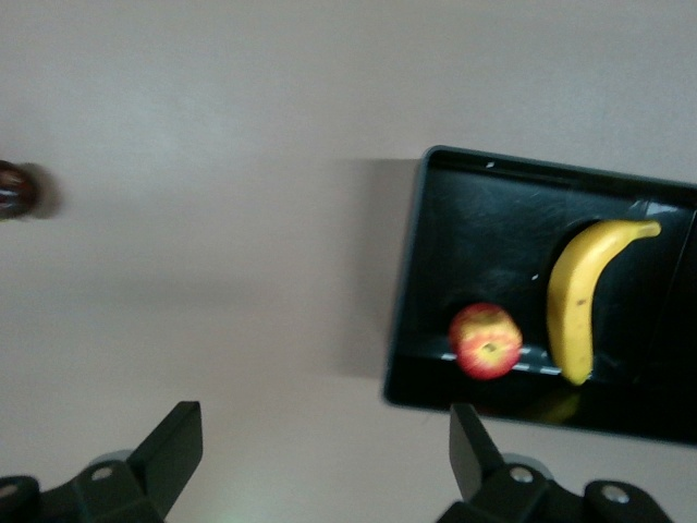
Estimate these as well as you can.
Prompt: Would turning the camera right swing it toward or away from the apple?
[A] away from
[B] toward
Response: [B] toward

Prompt: If the wrist turned the camera toward the apple, would it be turning right or left?
[A] right
[B] left
Response: [A] right

